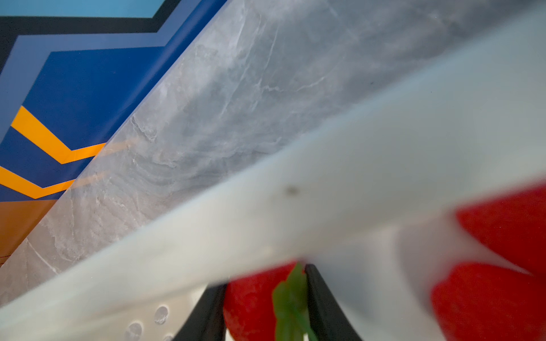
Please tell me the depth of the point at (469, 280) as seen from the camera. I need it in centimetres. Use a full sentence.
Measured from the camera, the point at (469, 280) is 6.9 cm away.

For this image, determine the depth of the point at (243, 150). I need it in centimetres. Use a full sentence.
Looking through the camera, the point at (243, 150) is about 12.0 cm away.

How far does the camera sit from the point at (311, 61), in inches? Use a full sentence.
The z-distance from the camera to the point at (311, 61) is 4.1 in.

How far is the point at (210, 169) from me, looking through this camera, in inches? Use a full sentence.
The range from the camera to the point at (210, 169) is 5.2 in.

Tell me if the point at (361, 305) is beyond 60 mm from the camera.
yes

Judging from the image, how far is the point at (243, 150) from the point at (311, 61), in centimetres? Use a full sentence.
Taking depth into account, the point at (243, 150) and the point at (311, 61) are 6.1 cm apart.

